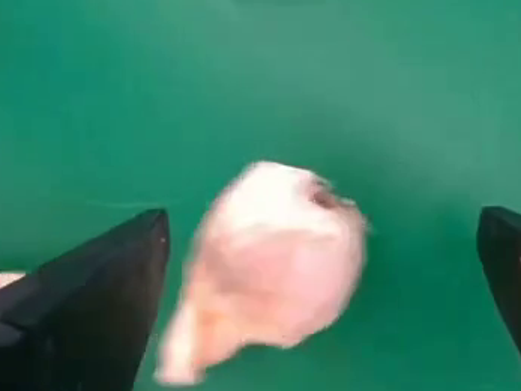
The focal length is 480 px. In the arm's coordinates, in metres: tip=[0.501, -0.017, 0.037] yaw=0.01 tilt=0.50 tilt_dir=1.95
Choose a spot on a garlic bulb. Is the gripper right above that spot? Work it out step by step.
Garlic bulb: at (263, 260)
Where the gripper would land: (321, 227)
Error right in the picture: about -0.013 m
Error up in the picture: about -0.007 m
Picture right, in the arm's axes = (cos(yaw), sin(yaw)) = (cos(0.01), sin(0.01)) = (1.000, 0.010)
Picture up, in the arm's axes = (-sin(yaw), cos(yaw)) = (-0.010, 1.000)
Move = error right * picture right + error up * picture up = -0.013 * (1.000, 0.010) + (-0.007) * (-0.010, 1.000) = (-0.013, -0.007) m
New position = tip + move = (0.501, -0.017) + (-0.013, -0.007) = (0.488, -0.024) m
Length of the move = sqrt((-0.013)^2 + (-0.007)^2) = 0.015 m
Lined up (within 0.02 m)? 0.015 < 0.02, so yes
